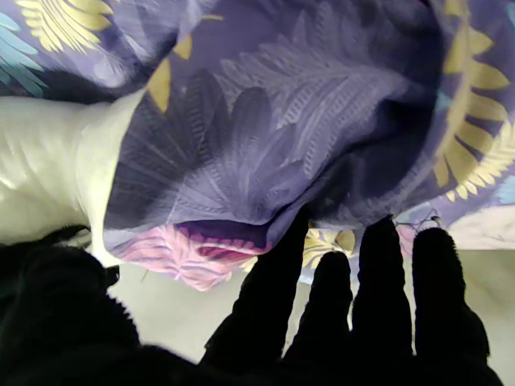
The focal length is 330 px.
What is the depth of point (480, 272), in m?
0.665
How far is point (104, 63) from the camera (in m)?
0.198
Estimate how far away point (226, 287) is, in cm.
74.0
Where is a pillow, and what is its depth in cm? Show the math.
Pixel: (10, 158)
Endpoints: (21, 241), (33, 98)
Span in the image = √((33 − 21)² + (241 − 98)²) = 144 px
Real span ≈ 9.4 cm
Distance = focal length × real span ÷ span in the image = 330 × 9.4 ÷ 144 = 21.5 cm
